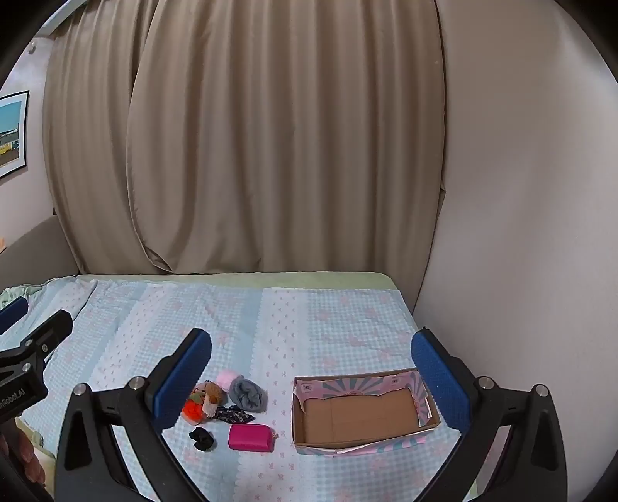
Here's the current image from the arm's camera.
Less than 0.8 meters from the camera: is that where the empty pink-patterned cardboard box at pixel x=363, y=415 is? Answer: Yes
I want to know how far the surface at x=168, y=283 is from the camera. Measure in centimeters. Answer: Maybe 97.6 centimeters.
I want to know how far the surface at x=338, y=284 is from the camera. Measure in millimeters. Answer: Somewhere near 1011 millimeters.
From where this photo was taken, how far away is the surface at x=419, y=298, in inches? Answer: It's 45.0 inches away.
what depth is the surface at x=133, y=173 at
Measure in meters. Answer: I'd say 0.750 meters.
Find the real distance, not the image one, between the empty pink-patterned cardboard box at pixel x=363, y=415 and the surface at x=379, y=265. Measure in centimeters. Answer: About 79.4 centimeters, straight-line.
